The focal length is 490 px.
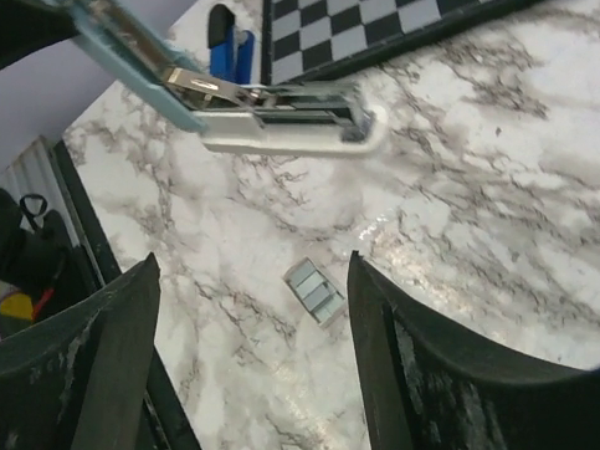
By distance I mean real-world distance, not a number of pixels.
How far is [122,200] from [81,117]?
0.767 ft

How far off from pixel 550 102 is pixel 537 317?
175mm

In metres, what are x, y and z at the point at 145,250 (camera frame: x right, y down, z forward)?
(-0.168, 0.028, 0.525)

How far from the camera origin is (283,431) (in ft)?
1.202

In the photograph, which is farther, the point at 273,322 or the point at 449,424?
the point at 273,322

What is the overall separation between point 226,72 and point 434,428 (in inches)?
20.42

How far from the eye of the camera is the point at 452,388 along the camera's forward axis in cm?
6.4

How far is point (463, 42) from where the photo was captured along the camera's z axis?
457 mm

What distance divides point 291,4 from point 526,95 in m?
0.303

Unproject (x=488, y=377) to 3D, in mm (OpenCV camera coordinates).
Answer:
(24, 19, 63)

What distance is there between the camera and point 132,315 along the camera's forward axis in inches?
4.61

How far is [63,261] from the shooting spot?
1.843 feet

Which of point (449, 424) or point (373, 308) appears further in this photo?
point (373, 308)

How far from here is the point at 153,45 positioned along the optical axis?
0.232 m

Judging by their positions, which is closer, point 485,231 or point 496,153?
point 485,231

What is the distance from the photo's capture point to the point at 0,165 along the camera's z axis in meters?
0.754

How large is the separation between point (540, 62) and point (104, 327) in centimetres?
42.4

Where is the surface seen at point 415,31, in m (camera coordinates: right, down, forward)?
(0.109, -0.183, 0.462)

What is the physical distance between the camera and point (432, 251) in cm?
37.8

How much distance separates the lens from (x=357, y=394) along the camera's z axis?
0.355m

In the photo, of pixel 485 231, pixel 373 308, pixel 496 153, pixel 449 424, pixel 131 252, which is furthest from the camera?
pixel 131 252

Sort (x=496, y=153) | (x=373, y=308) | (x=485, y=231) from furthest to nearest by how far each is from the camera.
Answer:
(x=496, y=153) > (x=485, y=231) > (x=373, y=308)

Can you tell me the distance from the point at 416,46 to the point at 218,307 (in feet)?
1.027
